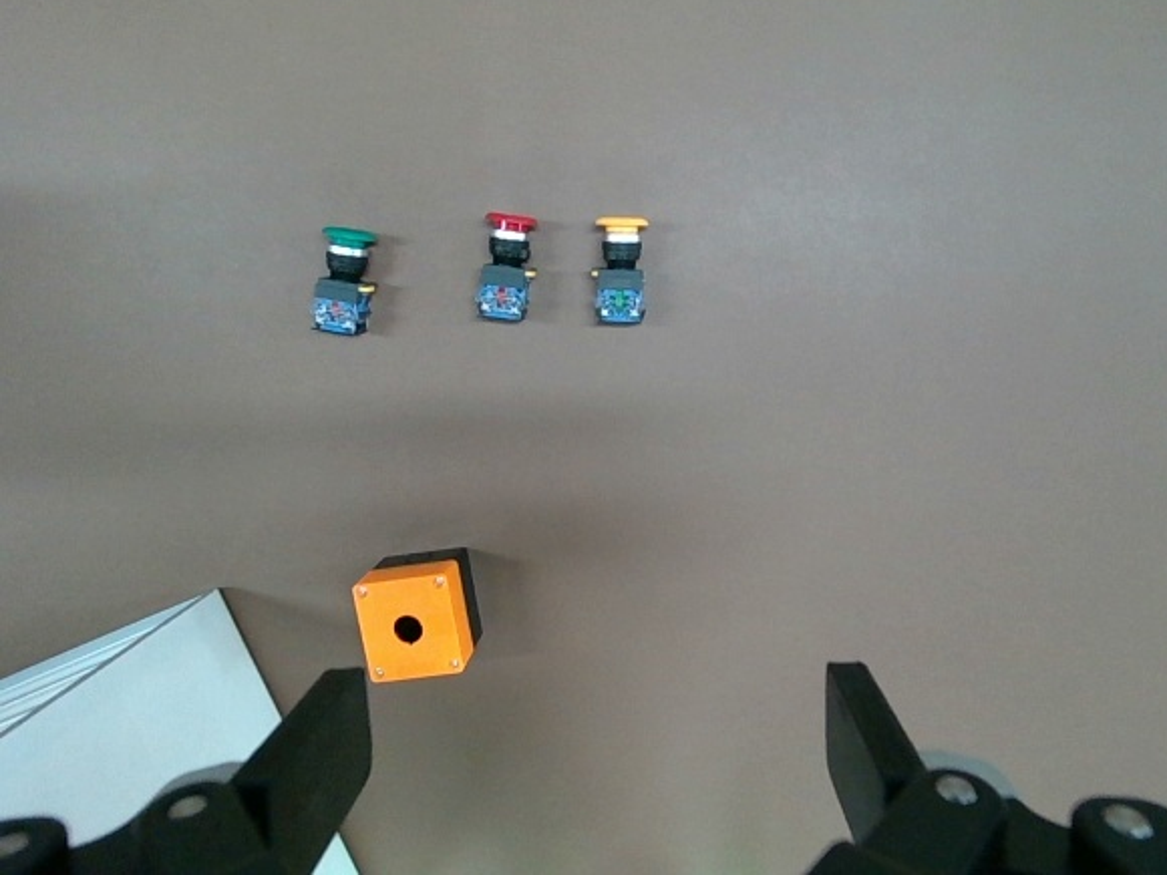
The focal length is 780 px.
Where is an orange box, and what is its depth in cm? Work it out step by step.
Position in the image: (417, 608)
Edges: (407, 556), (429, 677)
Size in the image = sqrt((429 - 407)**2 + (677 - 556)**2) = 123 px
Physical size ~ 9.4 cm
Distance = focal length * physical size / size in the image = 780 * 9.4 / 123 = 59.6 cm
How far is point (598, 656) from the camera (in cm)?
64.2
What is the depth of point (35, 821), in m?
0.101
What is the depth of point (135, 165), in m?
0.596
